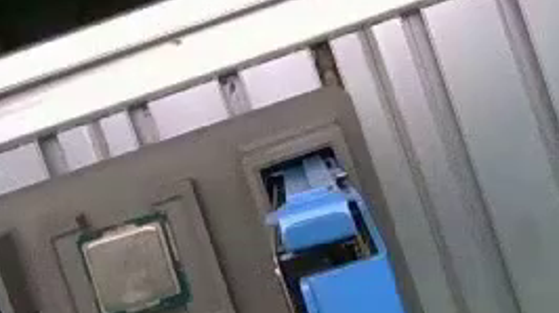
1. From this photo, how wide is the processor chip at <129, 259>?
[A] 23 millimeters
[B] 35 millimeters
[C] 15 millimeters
B
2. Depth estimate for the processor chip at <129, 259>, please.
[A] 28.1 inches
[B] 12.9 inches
B
